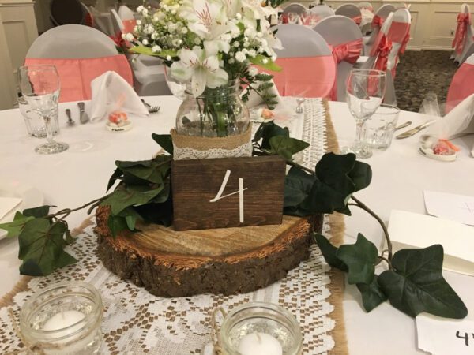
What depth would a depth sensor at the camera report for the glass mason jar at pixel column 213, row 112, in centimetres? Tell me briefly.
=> Approximately 93.7 cm.
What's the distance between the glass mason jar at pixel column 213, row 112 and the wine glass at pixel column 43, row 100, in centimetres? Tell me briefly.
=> Looks like 53.1 cm.
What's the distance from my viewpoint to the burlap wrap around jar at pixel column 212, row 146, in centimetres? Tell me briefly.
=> Its depth is about 94.2 cm.
